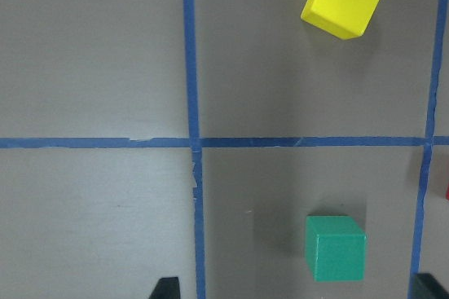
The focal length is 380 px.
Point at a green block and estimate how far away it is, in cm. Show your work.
Pixel: (336, 240)
Edges: (335, 216), (335, 280)
Apparent size = 280 - 216 = 64 px
Actual size ~ 6.4 cm
Depth = focal length * actual size / apparent size = 380 * 6.4 / 64 = 38.0 cm
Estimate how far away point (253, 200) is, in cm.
39.2
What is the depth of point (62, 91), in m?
0.351
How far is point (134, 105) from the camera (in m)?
0.361
